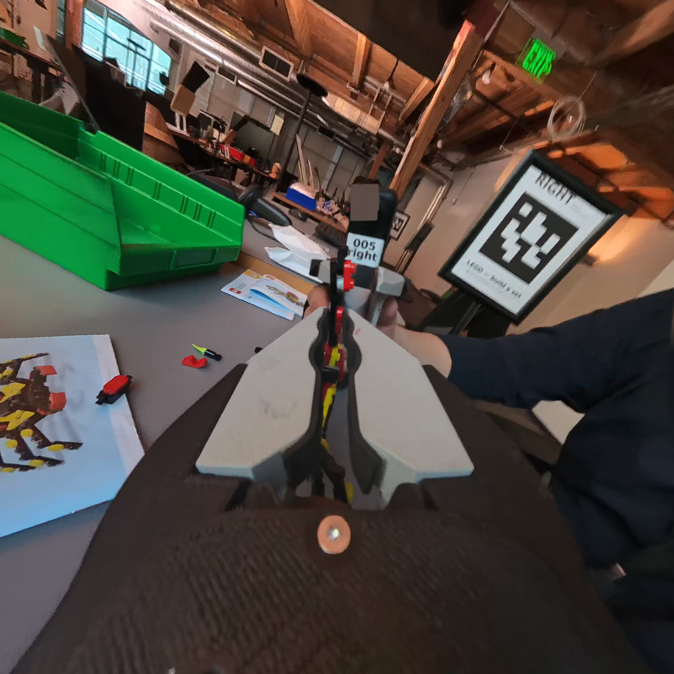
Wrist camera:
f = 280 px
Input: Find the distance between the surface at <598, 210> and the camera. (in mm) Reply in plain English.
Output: The estimated depth of the surface at <598, 210> from the camera is 612 millimetres.
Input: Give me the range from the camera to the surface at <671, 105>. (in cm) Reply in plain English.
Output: The distance between the lens and the surface at <671, 105> is 253.9 centimetres.
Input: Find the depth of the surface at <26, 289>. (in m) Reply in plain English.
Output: Seen from the camera, the surface at <26, 289> lies at a depth of 0.226 metres.
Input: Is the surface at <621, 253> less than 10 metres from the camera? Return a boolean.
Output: true
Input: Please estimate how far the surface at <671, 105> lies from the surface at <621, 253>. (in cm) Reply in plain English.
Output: As the crow flies, the surface at <671, 105> to the surface at <621, 253> is 200.6 centimetres.
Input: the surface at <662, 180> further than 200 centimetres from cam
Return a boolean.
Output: true
